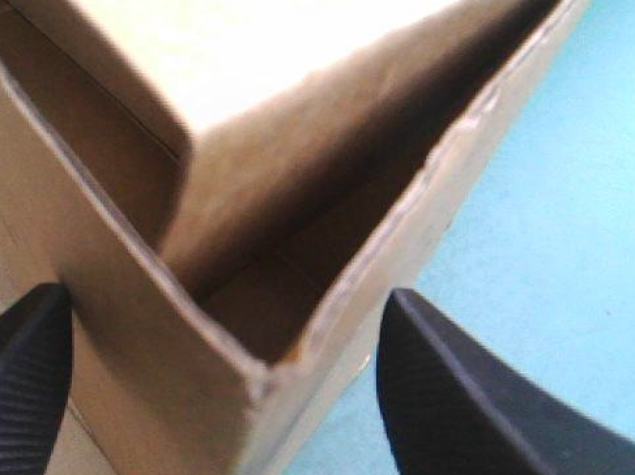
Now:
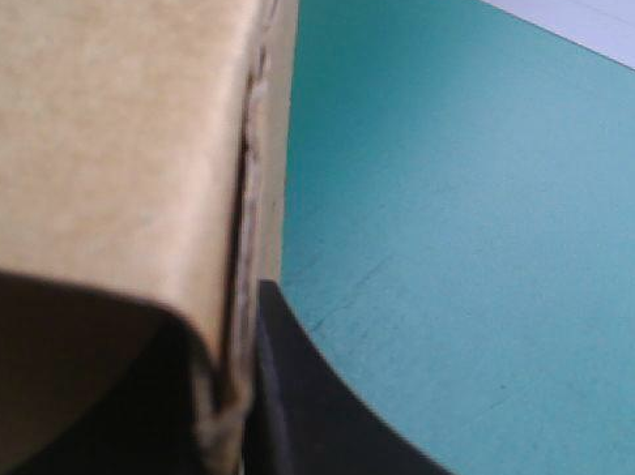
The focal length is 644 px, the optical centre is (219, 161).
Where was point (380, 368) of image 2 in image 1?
[466, 268]
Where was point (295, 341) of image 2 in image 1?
on the gripper
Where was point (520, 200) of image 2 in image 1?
out of view
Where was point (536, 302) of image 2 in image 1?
out of view
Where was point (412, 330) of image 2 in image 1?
[510, 237]
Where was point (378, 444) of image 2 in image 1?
on the gripper
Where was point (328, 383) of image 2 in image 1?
on the gripper
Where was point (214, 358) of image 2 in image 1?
on the gripper
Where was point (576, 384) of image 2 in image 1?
out of view
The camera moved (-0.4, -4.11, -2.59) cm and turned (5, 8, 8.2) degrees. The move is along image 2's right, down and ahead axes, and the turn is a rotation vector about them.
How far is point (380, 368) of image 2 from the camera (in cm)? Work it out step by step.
Same point in image 1: (466, 268)
Lens distortion: small
Without the rotation = (466, 268) rotated by (-5, -8, -8.2) degrees = (387, 291)
Shift in y = 291 - 368 = -77 px
Pixels from centre = 291 - 161 = 130 px
Depth = (focal length * move down - pixels from centre * move ahead) / shift = (644 * (-4.11) - 130 * (-2.59)) / (-77) = (-2646.84 - (-336.7)) / (-77) = -2310.14 / (-77) = 30.0 cm
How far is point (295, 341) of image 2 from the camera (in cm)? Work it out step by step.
Same point in image 1: it moves with the camera, so can't triangulate
Estimated depth ~ 9.6 cm
